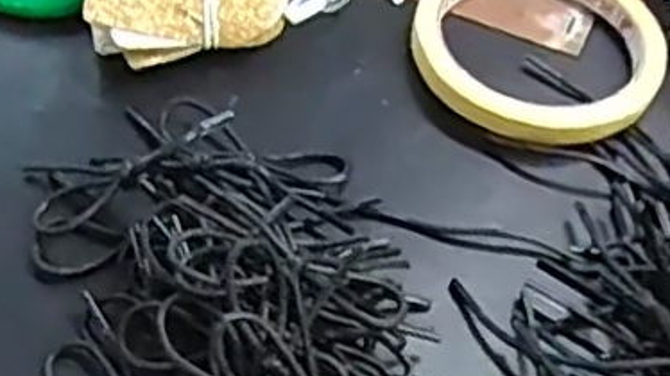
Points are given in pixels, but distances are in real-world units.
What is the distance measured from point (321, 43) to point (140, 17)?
0.239 ft

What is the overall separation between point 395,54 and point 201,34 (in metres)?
0.077

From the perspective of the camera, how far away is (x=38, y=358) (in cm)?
32.0

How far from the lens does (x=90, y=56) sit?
0.400 m

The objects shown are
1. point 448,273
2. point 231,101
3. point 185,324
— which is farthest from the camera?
point 231,101

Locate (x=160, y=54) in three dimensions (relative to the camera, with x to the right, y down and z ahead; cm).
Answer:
(-6.5, -5.0, 38.2)

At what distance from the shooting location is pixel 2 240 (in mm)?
344

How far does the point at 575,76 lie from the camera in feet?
1.338

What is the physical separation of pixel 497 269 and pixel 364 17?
12.2 centimetres

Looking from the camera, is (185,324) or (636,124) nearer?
(185,324)

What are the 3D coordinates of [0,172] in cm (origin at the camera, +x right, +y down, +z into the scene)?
(-12.0, -0.6, 36.1)

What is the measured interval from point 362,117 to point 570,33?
9.6cm

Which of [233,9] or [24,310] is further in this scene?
[233,9]

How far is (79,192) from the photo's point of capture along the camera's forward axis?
350mm

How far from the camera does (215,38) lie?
1.276ft

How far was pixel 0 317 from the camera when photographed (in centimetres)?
32.7

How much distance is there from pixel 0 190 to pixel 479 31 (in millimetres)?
196

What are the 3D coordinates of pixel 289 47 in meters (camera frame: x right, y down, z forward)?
(-0.018, -0.055, 0.405)

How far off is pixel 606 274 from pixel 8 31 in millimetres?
243

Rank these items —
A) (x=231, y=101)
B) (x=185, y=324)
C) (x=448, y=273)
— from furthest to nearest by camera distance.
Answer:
(x=231, y=101), (x=448, y=273), (x=185, y=324)

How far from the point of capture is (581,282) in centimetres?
35.7

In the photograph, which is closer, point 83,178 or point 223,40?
point 83,178

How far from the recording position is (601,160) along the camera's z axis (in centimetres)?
38.3
